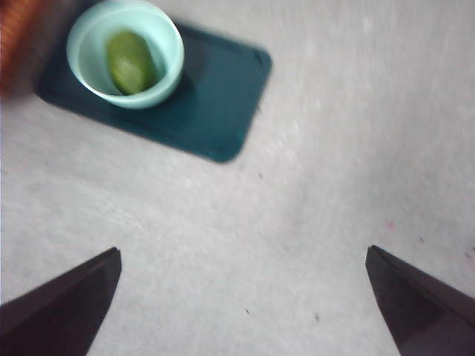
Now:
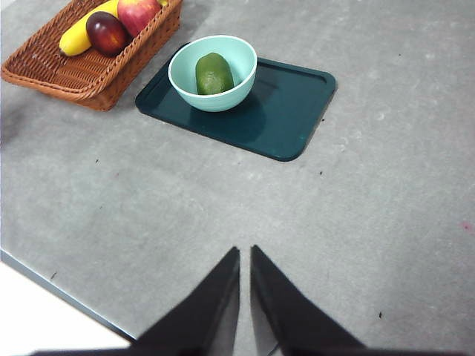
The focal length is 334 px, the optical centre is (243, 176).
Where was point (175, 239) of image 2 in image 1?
hidden
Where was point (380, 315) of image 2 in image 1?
[316, 318]
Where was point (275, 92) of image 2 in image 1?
[207, 74]
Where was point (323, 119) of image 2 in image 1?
[260, 109]
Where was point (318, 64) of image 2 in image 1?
[252, 35]
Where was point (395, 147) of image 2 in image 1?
[331, 142]
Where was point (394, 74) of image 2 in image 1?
[332, 50]
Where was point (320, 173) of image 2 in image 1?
[260, 176]
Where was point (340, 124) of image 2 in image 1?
[278, 115]
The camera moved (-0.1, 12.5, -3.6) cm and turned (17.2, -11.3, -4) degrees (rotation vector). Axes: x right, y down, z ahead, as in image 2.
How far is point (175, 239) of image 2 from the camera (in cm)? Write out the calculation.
In image 1: hidden, so can't triangulate
Estimated depth: about 38.1 cm
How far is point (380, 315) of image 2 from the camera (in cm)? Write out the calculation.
In image 1: (316, 318)
Lens distortion: small
Without the rotation = (316, 318) rotated by (-17.2, 11.3, 4) degrees = (397, 486)
Parallax in y = 486 - 315 = 171 px
Pixels from centre = 486 - 176 = 310 px
Depth = (focal length * move down - pixels from centre * move ahead) / parallax = (334 * 12.5 - 310 * (-3.6)) / 171 = (4175 - (-1116)) / 171 = 5291 / 171 = 30.9 cm
